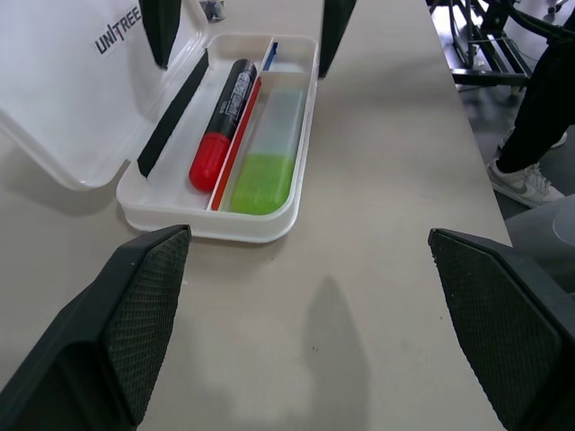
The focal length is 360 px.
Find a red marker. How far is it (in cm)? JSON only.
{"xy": [216, 141], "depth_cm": 17.8}
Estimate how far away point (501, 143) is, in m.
1.07
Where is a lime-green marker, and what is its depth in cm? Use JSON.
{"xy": [264, 180], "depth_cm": 16.3}
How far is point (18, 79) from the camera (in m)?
0.12
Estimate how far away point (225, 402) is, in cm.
11.7
